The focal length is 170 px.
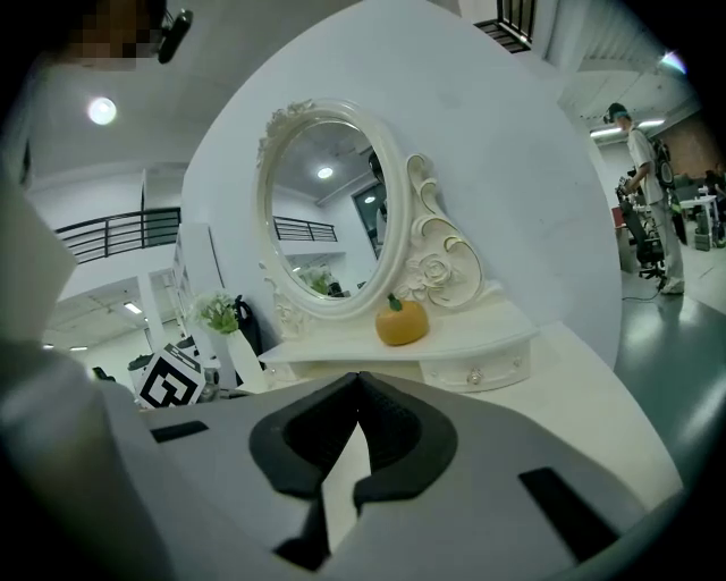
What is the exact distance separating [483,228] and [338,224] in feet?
1.157

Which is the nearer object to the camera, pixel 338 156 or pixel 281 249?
pixel 338 156

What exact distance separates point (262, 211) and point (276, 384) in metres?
0.599

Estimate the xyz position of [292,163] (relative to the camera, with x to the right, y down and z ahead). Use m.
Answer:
(-0.233, -0.416, 0.478)

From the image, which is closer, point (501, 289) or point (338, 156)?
point (501, 289)

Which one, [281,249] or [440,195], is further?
[281,249]

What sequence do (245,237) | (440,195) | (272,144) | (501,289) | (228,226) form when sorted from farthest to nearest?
(228,226), (245,237), (272,144), (440,195), (501,289)

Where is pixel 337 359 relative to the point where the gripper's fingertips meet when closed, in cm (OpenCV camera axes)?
(-4.4, 10.0, 24.2)

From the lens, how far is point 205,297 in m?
0.362

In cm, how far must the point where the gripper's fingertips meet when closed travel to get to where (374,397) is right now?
2.7

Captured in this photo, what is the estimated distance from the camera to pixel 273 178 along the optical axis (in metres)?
0.523

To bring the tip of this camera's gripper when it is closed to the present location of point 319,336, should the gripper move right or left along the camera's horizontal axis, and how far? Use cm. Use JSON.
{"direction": "left", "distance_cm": 12.6}

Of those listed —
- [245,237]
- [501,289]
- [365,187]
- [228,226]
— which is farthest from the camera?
[228,226]

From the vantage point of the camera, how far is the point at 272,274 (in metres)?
0.564

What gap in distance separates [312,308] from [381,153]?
436 mm

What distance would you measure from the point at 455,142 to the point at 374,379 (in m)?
0.437

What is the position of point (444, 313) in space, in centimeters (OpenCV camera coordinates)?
(16.9, 5.3, 32.8)

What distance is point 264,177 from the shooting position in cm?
50.4

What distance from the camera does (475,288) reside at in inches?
11.24

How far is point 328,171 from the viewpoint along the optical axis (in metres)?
0.432

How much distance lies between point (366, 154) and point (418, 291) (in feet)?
1.137

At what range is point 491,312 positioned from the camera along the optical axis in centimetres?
25.7

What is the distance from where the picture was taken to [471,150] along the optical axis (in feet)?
0.837

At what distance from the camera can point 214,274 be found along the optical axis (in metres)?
1.109

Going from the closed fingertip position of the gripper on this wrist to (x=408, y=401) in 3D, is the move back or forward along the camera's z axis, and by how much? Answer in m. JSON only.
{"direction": "back", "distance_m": 0.035}

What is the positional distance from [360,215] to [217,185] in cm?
133.4

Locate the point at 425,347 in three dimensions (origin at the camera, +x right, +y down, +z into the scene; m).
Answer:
(0.100, 0.093, 0.248)
